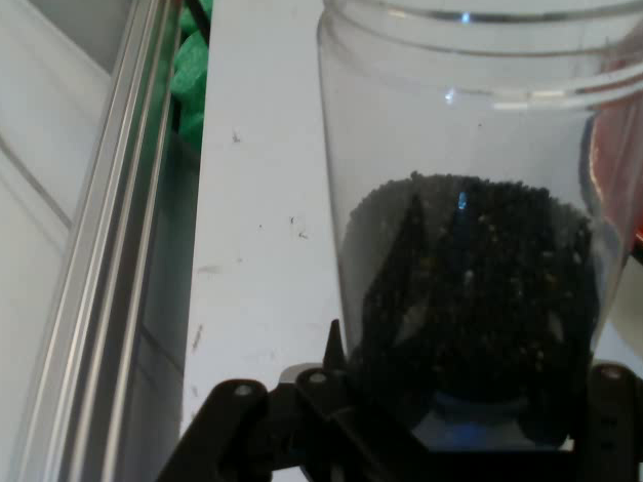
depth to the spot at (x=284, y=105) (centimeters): 51.2
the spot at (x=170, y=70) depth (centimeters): 84.9
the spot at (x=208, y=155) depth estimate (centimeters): 54.2
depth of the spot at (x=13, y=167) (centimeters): 64.9
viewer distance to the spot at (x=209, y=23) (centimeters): 74.2
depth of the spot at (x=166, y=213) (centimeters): 82.5
